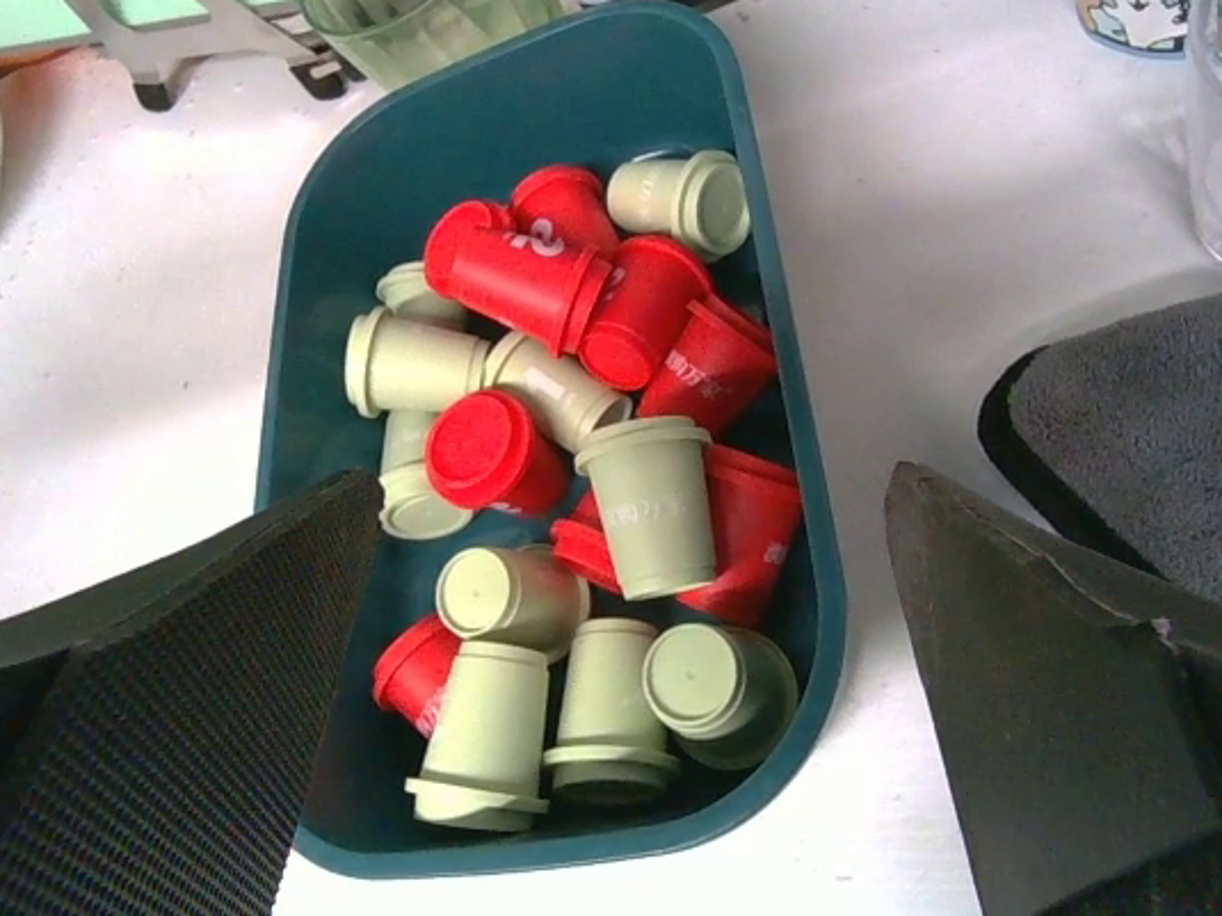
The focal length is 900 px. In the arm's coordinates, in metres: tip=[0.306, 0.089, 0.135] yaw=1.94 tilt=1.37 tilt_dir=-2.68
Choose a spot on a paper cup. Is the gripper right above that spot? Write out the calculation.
Paper cup: at (642, 462)
Where the gripper would land: (798, 636)
Offset right in the picture ≈ -0.022 m
Offset up in the picture ≈ 0.035 m
Picture right, in the arm's axes = (cos(yaw), sin(yaw)) = (cos(1.94), sin(1.94)) = (-0.361, 0.933)
Picture up, in the arm's axes = (-sin(yaw), cos(yaw)) = (-0.933, -0.361)
Move = offset right · picture right + offset up · picture up = -0.022 · (-0.361, 0.933) + 0.035 · (-0.933, -0.361) = (-0.025, -0.033) m
Target = tip + move = (0.306, 0.089) + (-0.025, -0.033) = (0.281, 0.056) m
Length of the move = √((-0.025)² + (-0.033)²) = 0.041 m
Lined up (within 0.02 m)? 0.041 ≥ 0.02, so no
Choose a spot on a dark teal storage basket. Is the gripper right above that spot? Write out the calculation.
Dark teal storage basket: at (608, 85)
Where the gripper would land: (798, 636)
Offset right in the picture ≈ -0.038 m
Offset up in the picture ≈ 0.180 m
Picture right, in the arm's axes = (cos(yaw), sin(yaw)) = (cos(1.94), sin(1.94)) = (-0.361, 0.933)
Picture up, in the arm's axes = (-sin(yaw), cos(yaw)) = (-0.933, -0.361)
Move = offset right · picture right + offset up · picture up = -0.038 · (-0.361, 0.933) + 0.180 · (-0.933, -0.361) = (-0.154, -0.100) m
Target = tip + move = (0.306, 0.089) + (-0.154, -0.100) = (0.152, -0.011) m
Length of the move = √((-0.154)² + (-0.100)²) = 0.184 m
Lined up (within 0.02 m)? 0.184 ≥ 0.02, so no
